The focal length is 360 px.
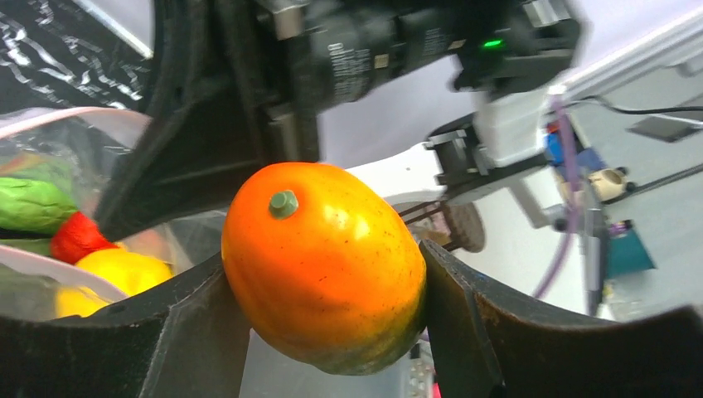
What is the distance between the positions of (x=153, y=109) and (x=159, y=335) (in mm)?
109

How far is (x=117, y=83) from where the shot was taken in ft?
1.625

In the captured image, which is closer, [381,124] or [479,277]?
[479,277]

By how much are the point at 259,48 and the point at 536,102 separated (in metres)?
0.250

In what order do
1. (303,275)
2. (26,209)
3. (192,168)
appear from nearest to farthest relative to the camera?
(303,275) < (192,168) < (26,209)

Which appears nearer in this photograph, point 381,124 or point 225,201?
point 225,201

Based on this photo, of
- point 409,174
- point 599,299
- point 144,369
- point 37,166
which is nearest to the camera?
point 144,369

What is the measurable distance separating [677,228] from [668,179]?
35.0 cm

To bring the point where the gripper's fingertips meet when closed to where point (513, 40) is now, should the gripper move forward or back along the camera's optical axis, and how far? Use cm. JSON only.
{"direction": "forward", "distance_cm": 3.3}

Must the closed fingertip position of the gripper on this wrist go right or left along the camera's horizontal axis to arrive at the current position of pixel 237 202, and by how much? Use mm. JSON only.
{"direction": "left", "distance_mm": 28}

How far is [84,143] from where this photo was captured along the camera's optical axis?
0.135m

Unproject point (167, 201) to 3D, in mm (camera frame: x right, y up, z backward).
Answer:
(-81, 1, -163)

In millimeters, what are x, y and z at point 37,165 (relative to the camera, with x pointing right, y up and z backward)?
(-111, 13, -128)

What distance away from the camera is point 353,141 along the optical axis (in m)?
0.712

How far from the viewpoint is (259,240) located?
0.092m

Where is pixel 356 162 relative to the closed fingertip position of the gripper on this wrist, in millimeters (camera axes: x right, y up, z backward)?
(25, 101, -609)

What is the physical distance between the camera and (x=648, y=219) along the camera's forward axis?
7.362ft

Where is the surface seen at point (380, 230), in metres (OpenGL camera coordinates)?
(0.010, -0.008, -0.099)

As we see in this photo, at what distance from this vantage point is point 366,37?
0.156 m

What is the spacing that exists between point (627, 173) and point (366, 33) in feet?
9.988

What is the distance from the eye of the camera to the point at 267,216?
0.304 feet

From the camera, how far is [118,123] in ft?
0.459

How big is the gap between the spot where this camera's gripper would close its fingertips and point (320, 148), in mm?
47

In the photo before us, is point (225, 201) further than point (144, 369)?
Yes

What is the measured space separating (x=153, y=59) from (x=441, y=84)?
527 mm

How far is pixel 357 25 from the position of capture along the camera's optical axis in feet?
0.505
